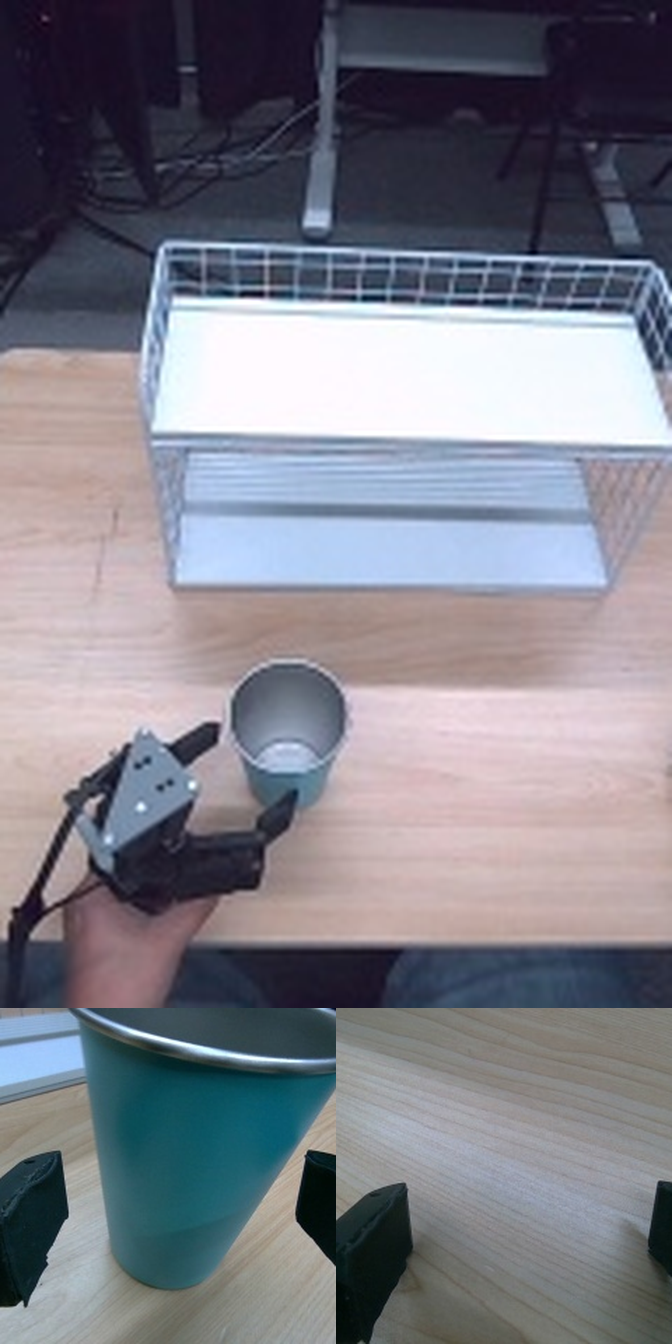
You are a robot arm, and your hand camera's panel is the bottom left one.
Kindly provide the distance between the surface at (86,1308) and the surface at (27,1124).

14.8 centimeters

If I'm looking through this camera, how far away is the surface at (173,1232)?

11.6 centimeters

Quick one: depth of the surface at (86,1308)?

13.8 centimeters

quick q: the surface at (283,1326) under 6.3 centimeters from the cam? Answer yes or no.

no

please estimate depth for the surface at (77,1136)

22.3 centimeters

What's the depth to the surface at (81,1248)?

15.9 centimeters

